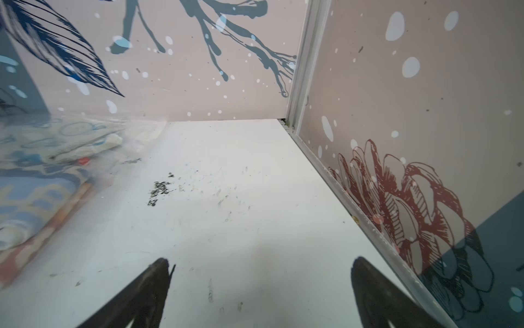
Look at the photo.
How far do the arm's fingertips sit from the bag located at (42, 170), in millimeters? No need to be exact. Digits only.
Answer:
314
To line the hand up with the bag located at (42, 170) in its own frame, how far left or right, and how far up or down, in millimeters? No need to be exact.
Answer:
left 280, down 26
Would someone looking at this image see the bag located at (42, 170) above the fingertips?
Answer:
yes
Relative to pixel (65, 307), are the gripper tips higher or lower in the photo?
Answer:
higher
